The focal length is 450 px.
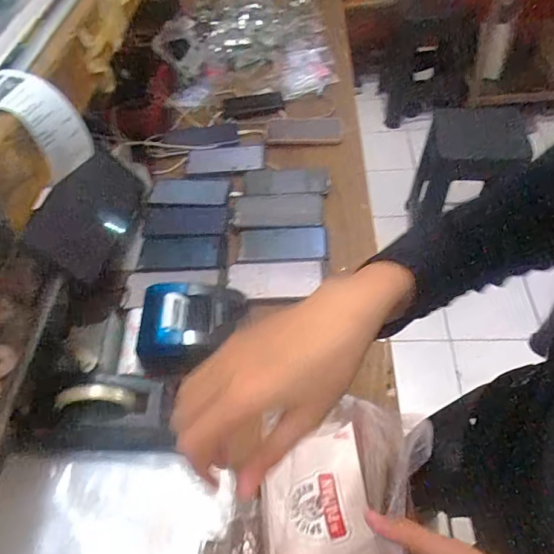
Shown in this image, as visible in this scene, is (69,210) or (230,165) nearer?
(69,210)

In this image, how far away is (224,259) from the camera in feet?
2.690

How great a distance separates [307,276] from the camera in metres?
0.780

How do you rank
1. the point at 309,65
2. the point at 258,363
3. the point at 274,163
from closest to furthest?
the point at 258,363
the point at 274,163
the point at 309,65

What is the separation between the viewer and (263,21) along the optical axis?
1.532 meters

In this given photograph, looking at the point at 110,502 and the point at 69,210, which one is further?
the point at 69,210

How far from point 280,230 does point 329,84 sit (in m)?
0.562

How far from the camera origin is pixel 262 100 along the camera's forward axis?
1198mm

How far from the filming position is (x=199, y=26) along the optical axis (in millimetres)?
1497

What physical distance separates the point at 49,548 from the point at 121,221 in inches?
21.95

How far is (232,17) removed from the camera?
1.465m

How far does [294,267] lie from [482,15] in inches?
17.60

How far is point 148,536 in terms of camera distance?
0.537m

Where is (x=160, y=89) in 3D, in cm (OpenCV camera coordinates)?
(-29.1, -47.0, 112.1)

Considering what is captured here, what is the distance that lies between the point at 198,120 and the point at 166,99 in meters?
0.096

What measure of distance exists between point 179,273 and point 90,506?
1.293 ft

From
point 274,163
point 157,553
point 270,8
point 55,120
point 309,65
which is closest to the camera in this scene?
point 55,120

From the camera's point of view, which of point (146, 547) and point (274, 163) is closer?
point (146, 547)

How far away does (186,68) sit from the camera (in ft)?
3.895

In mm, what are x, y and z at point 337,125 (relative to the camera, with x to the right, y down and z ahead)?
(140, -354, 1048)

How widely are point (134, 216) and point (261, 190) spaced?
266 mm

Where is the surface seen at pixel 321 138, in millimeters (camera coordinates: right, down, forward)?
(103, -320, 1037)

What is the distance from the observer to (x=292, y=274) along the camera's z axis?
787mm
